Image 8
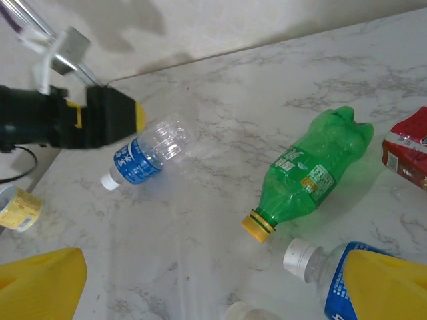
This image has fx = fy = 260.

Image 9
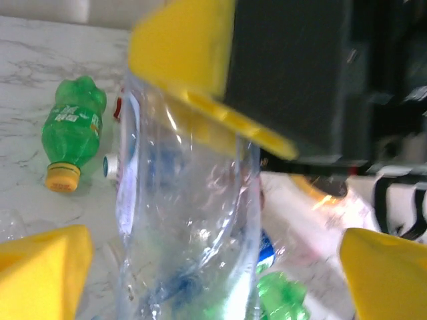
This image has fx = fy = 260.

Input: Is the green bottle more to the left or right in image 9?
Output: Left
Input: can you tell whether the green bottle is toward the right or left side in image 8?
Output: Right
